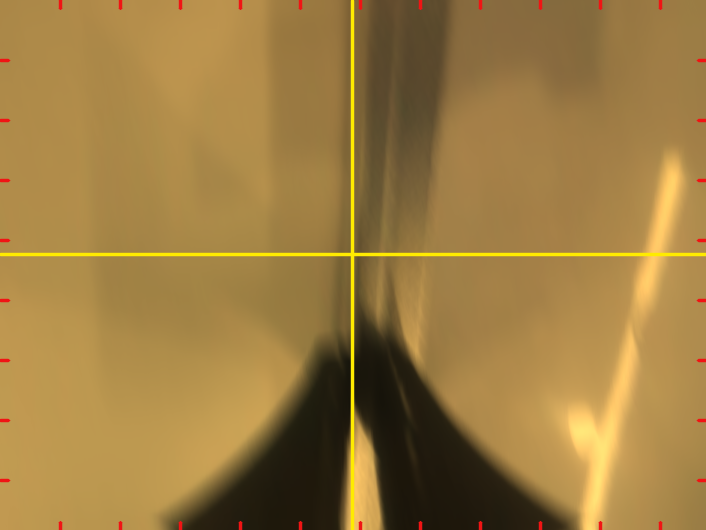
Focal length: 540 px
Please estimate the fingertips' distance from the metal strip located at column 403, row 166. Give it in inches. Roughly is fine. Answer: ~2 inches
